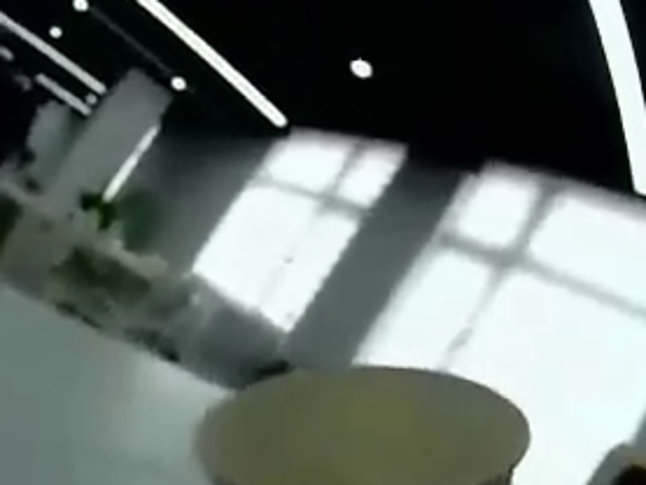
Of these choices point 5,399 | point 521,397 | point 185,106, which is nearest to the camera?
point 5,399

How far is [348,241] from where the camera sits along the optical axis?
12.135 feet

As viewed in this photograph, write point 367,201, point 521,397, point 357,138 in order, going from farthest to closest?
point 357,138
point 367,201
point 521,397

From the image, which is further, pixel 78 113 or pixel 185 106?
pixel 185 106

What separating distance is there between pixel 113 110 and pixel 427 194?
147.83 inches

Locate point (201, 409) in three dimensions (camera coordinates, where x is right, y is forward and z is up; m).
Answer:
(-0.266, 1.010, -0.355)

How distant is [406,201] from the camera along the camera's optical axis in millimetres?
3586

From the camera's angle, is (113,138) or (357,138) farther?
(113,138)

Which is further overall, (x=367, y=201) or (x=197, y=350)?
(x=367, y=201)

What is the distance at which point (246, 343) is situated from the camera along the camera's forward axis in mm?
2662

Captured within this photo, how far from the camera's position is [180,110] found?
6862 millimetres

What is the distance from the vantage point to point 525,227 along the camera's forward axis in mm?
2899

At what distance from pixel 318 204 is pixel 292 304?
0.921 meters

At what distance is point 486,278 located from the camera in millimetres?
2871

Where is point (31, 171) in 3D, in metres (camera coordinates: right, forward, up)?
(-3.372, 5.078, 0.990)

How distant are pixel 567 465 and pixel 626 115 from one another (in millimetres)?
1683

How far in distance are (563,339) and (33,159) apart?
5.621 metres

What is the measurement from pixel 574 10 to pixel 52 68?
18.401 feet

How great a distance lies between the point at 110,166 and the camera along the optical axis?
5265mm

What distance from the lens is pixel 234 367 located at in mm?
2635

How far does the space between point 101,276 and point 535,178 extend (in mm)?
3038

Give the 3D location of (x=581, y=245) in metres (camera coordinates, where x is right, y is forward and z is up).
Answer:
(1.490, 2.605, 0.038)

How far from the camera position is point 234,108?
5.490 metres
